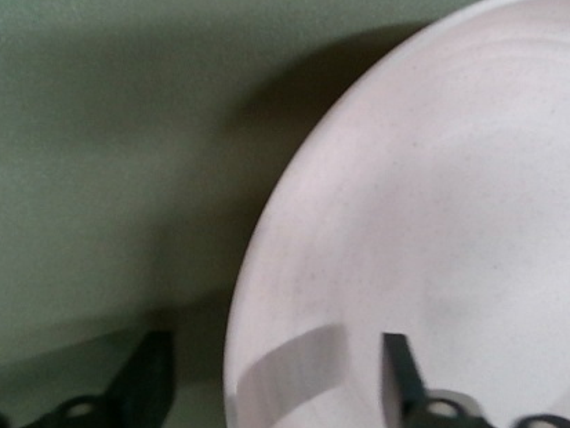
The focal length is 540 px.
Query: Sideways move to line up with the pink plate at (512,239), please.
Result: It comes to 8.0 centimeters to the right.
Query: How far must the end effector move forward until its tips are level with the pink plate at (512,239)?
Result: 2.3 centimeters or so.
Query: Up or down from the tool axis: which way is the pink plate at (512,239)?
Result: Shift up.
